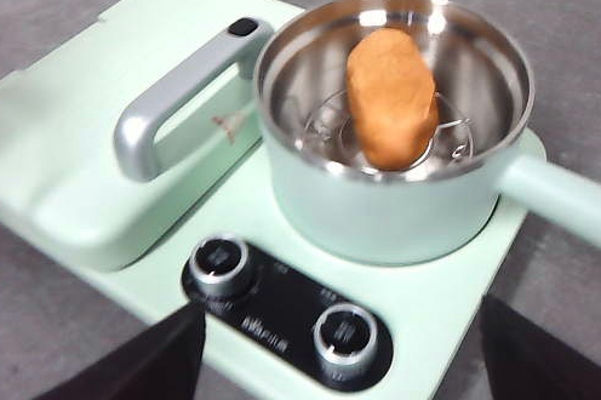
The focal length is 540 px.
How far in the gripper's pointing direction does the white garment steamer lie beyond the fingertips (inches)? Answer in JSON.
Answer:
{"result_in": null}
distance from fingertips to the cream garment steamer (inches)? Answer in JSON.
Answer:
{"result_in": null}
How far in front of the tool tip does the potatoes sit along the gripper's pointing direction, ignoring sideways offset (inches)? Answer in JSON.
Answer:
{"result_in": 7.6}
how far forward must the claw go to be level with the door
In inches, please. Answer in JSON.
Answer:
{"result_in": null}
